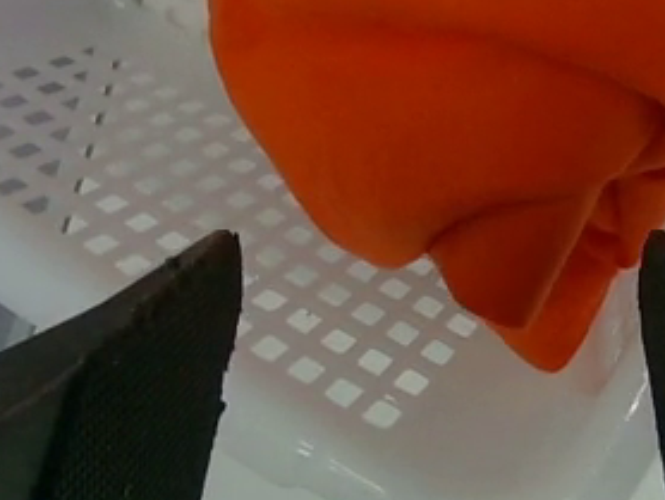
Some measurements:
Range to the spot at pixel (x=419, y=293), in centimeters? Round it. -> 25 centimeters.
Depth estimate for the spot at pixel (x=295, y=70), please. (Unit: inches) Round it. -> 8 inches.
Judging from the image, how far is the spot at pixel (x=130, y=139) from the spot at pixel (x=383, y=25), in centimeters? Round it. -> 12 centimeters.
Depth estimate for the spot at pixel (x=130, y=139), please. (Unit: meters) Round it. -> 0.28 meters.
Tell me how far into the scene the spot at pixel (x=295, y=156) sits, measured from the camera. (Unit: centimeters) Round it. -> 22 centimeters.
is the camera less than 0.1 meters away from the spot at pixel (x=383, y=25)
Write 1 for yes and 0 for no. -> 0
